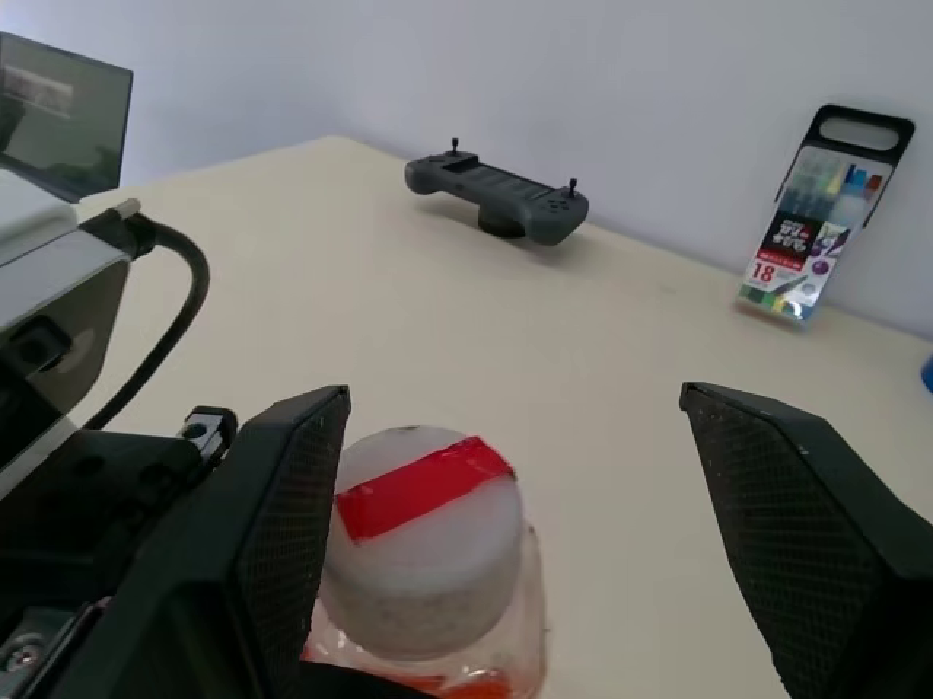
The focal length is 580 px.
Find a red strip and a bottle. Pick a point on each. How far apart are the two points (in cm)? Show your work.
Red strip: pixel (384, 503), depth ≈ 9.8 cm
Bottle: pixel (429, 605), depth ≈ 9.0 cm
Offset in the image plane ≈ 1.6 cm
Depth offset = 9.8 - 9.0 = 0.8 cm
Straight-line distance = √(offset in the image plane² + depth offset²) = √(1.6² + 0.8²) = 1.8 cm
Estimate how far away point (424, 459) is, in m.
0.105
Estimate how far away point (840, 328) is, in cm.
53.9
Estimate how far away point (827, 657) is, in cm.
6.4
